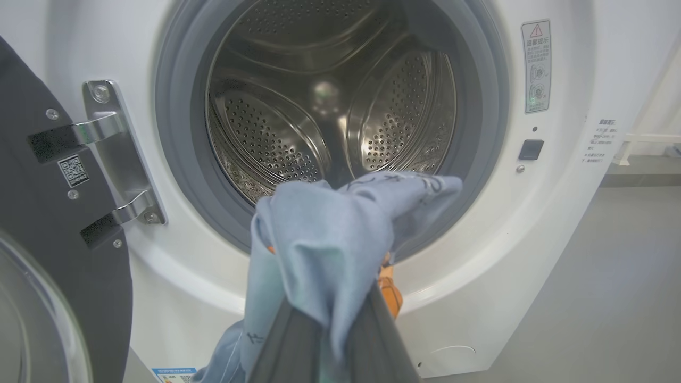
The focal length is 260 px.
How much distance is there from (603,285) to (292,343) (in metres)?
0.991

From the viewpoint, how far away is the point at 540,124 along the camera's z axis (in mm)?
265

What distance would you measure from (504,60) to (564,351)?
650 mm

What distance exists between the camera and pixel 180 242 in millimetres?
309

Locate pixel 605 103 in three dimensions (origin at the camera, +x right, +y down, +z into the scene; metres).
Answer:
(0.259, -0.078, 0.240)

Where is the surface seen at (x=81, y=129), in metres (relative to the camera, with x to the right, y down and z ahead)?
(-0.202, -0.043, 0.197)

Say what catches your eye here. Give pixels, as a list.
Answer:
- steel drum [329, 106]

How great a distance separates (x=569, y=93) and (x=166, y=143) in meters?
0.394

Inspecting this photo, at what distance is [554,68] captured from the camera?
9.39 inches

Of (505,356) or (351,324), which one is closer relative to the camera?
(351,324)

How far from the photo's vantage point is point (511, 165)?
11.31 inches

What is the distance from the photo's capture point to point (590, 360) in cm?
50.9

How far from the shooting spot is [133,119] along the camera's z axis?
0.767ft

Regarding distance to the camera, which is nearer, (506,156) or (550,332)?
(506,156)

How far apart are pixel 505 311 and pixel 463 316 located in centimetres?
6.9

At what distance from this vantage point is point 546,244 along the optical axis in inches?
12.86

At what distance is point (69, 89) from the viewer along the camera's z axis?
21.0 centimetres

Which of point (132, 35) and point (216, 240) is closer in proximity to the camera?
point (132, 35)
